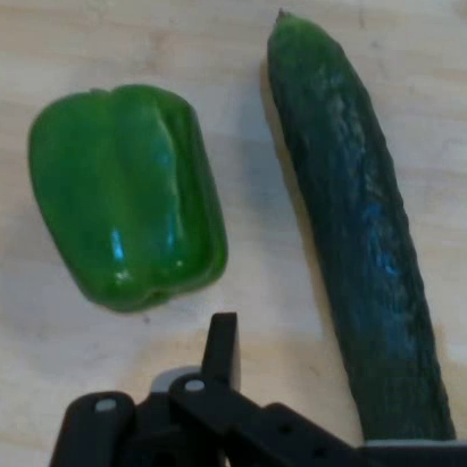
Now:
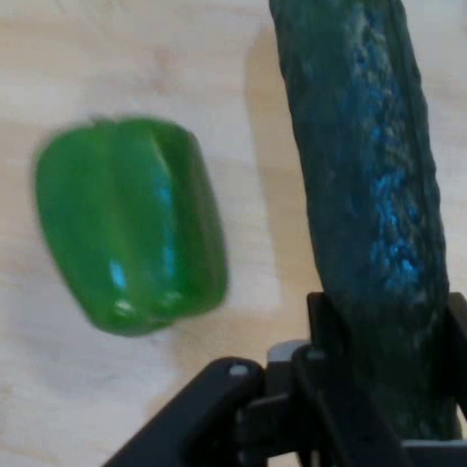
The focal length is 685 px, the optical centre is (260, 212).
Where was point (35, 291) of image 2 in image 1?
[24, 273]
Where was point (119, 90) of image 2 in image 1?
[113, 70]
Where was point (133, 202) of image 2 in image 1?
[134, 166]
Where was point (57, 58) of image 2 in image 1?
[49, 39]
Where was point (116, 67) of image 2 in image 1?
[110, 48]
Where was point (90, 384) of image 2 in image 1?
[80, 368]
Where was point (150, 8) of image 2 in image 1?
out of view
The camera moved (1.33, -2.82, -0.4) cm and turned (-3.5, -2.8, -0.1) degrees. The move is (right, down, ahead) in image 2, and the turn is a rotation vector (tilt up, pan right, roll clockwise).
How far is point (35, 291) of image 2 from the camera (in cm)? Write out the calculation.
In image 1: (24, 273)
Lens distortion: small
With the camera's turn undone = (24, 273) rotated by (3.5, 2.8, 0.1) degrees = (62, 230)
Shift in y = 230 - 291 = -61 px
Pixels from centre = 230 - 212 = 18 px
Depth = (focal length * move down - pixels from centre * move ahead) / shift = (685 * (-2.82) - 18 * (-0.4)) / (-61) = (-1931.7 - (-7.2)) / (-61) = -1924.5 / (-61) = 31.5 cm
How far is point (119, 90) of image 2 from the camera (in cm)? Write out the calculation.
In image 1: (113, 70)
Lens distortion: small
With the camera's turn undone = (113, 70) rotated by (3.5, 2.8, 0.1) degrees = (146, 27)
Shift in y = 27 - 90 = -63 px
Pixels from centre = 27 - 212 = -185 px
Depth = (focal length * move down - pixels from centre * move ahead) / shift = (685 * (-2.82) - (-185) * (-0.4)) / (-63) = (-1931.7 - 74) / (-63) = -2005.7 / (-63) = 31.8 cm
